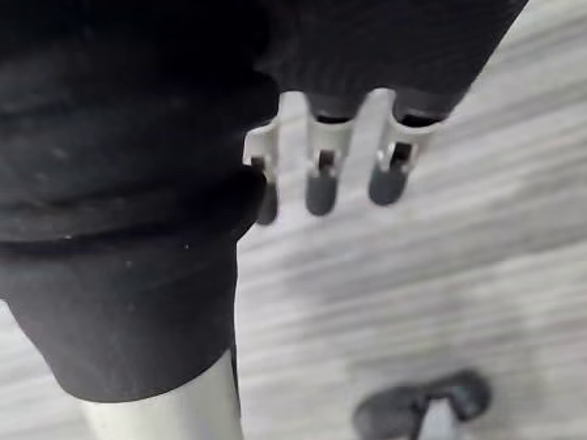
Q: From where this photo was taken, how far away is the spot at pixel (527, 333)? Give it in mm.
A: 504
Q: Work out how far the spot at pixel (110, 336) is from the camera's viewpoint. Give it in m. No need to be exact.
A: 0.09
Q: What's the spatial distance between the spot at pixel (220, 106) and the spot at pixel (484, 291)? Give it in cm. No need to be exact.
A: 54
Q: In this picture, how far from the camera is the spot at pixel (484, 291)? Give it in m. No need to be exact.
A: 0.52
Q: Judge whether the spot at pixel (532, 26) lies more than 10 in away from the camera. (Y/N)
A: Y
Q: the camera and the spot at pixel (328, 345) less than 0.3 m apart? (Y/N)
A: N
